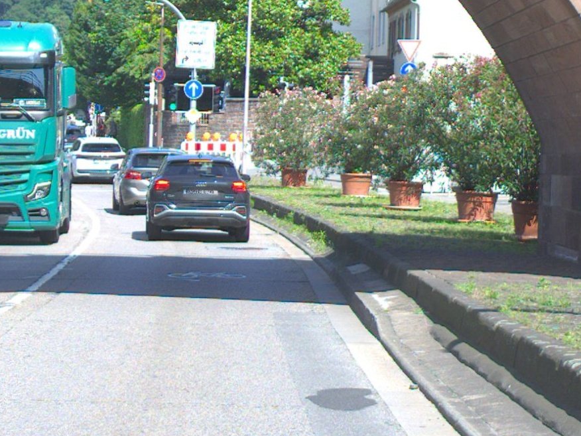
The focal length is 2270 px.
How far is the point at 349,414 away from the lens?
14048 millimetres

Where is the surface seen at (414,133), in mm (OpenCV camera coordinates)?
(2588, -1743, 47370)

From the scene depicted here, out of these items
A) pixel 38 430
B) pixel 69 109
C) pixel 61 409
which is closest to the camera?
pixel 38 430

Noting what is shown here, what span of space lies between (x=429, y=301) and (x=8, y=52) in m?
17.3

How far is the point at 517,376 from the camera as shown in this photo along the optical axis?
14842 millimetres

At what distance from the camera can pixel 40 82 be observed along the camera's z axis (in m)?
39.2

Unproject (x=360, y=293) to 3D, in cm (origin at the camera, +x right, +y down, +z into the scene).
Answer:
(79, 85, 2574)

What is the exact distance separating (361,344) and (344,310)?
3.96m

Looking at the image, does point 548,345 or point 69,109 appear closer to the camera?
point 548,345

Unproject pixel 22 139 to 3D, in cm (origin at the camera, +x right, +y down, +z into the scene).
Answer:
(-439, -127, 3716)

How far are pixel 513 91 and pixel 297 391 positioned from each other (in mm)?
18233

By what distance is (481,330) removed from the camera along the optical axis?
17548 mm

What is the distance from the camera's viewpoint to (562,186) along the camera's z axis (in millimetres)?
27602

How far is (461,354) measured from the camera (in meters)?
17.6

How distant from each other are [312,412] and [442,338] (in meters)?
4.97

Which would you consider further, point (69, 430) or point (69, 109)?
point (69, 109)

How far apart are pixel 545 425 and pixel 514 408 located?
86 centimetres

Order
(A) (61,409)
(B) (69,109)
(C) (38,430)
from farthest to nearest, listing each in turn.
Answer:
(B) (69,109) > (A) (61,409) > (C) (38,430)

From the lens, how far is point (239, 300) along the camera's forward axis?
24.4m

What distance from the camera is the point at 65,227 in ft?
123

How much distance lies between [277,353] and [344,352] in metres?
0.66

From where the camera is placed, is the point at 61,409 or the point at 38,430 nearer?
the point at 38,430

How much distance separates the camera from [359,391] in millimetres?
15400
